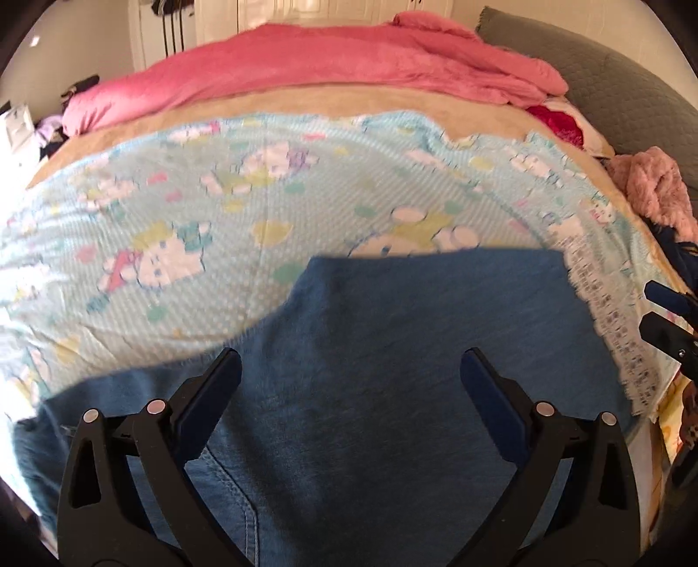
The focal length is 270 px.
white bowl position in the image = not in frame
the patterned sheet at (174, 209) depth (from camera) = 22.7 cm
